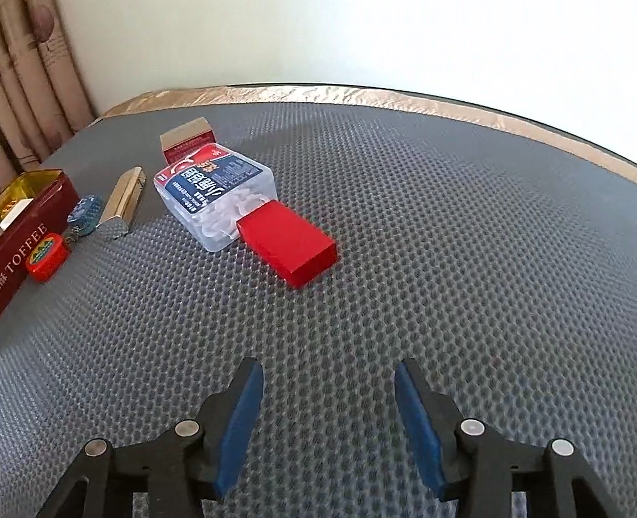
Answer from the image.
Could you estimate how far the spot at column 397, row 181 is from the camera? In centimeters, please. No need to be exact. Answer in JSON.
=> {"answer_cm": 28}
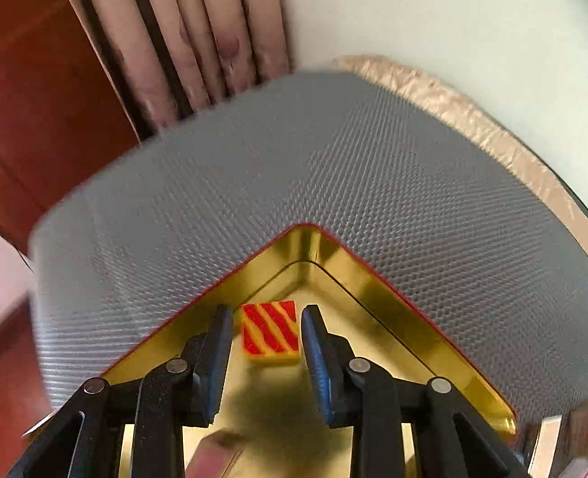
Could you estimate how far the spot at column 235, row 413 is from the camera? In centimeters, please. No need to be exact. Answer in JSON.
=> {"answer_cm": 14}
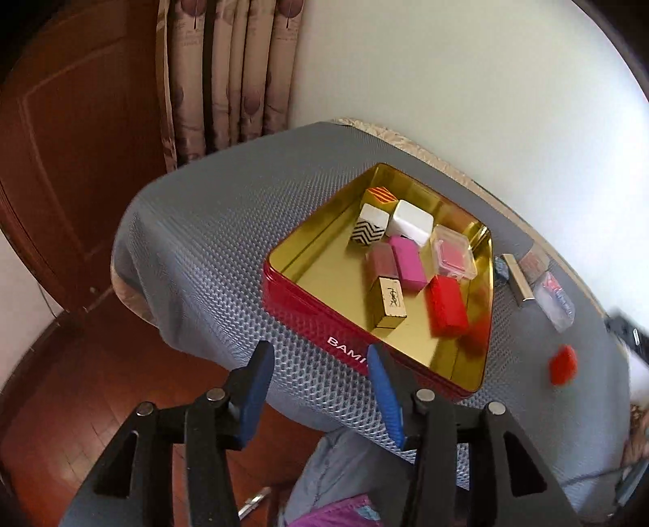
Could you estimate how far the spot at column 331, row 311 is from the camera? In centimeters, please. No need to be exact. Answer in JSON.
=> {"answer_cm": 15}
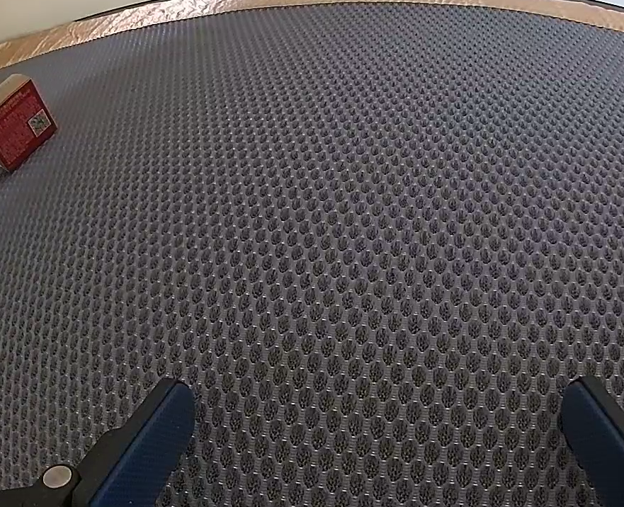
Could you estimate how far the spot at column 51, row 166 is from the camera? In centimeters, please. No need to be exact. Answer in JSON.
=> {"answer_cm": 23}
